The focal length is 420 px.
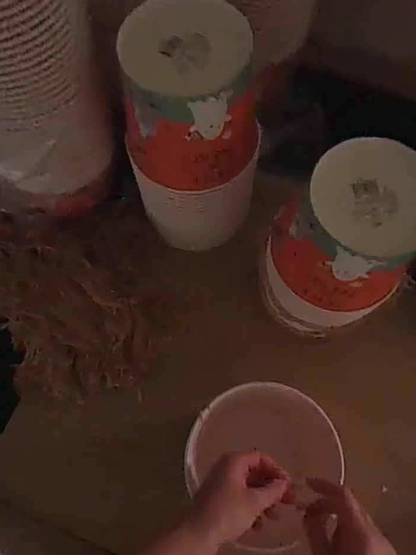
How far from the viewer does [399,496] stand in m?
0.55

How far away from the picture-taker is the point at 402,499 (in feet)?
1.81

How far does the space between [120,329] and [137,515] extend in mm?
260

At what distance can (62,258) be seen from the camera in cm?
56.7

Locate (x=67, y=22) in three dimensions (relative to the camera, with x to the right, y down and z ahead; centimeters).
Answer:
(-13.4, -24.2, 41.6)

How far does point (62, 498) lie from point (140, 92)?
509mm

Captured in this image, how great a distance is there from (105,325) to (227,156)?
26.6 centimetres

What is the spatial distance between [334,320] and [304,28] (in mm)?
404

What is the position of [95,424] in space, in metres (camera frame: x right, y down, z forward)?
(-0.151, 0.198, 0.564)

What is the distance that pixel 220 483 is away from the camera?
0.39 m

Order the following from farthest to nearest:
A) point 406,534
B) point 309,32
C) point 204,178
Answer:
point 309,32
point 406,534
point 204,178

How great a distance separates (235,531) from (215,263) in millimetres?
381

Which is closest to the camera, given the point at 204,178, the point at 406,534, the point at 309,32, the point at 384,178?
the point at 384,178

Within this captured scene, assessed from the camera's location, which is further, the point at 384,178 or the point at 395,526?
the point at 395,526

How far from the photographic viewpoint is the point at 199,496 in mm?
383

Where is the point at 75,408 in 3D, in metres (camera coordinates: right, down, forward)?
(-0.176, 0.174, 0.556)

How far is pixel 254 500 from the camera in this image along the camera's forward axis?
0.38 m

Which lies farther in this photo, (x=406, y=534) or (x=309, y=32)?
(x=309, y=32)

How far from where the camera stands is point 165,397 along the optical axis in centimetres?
59.8

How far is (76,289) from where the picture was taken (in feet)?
1.82

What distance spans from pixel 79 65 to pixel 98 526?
56.8 cm

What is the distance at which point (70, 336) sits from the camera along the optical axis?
54.9 centimetres
